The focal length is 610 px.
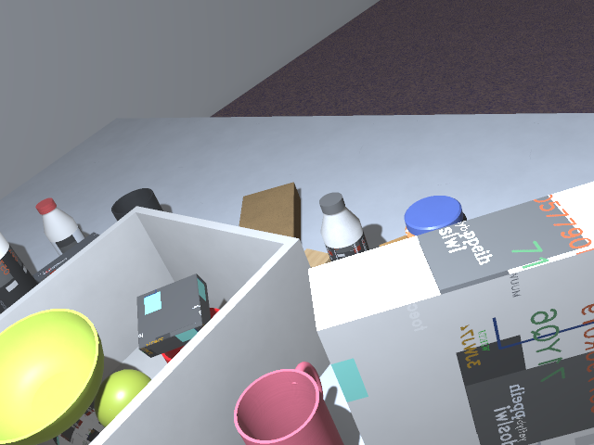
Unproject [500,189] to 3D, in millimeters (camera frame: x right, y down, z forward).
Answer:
(300, -49, 904)

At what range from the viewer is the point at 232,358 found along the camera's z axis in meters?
0.604

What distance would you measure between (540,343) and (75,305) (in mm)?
605

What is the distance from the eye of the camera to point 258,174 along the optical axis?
1.195 m

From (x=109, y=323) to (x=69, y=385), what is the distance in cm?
18.2

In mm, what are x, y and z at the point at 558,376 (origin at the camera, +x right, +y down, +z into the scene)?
(160, 95, 377)

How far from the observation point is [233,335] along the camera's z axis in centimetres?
60.1

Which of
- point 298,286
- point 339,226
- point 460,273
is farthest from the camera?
point 339,226

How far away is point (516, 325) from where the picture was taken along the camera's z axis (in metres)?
0.352

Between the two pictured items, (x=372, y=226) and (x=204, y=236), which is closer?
(x=204, y=236)

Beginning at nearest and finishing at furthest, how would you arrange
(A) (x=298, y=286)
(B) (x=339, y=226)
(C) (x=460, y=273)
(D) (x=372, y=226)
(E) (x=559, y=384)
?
(C) (x=460, y=273) < (E) (x=559, y=384) < (A) (x=298, y=286) < (B) (x=339, y=226) < (D) (x=372, y=226)

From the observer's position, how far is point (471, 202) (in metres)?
0.901

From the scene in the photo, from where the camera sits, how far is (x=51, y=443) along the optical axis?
767 millimetres

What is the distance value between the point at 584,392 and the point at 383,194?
629 mm

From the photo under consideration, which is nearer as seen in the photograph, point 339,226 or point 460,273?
point 460,273

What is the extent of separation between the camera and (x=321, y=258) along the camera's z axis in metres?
0.827

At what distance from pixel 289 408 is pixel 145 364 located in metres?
0.288

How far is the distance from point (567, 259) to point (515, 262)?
2.6 cm

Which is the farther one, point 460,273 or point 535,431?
point 535,431

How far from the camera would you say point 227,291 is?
0.814 m

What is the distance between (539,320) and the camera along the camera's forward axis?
35.1cm

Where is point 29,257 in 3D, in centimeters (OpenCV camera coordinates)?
(-53.3, 6.9, 122.2)

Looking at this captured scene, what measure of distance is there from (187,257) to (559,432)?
53.4 centimetres
